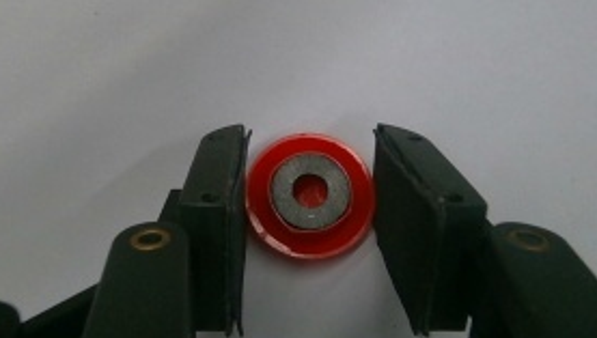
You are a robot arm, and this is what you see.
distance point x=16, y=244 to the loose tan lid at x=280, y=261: not in this picture
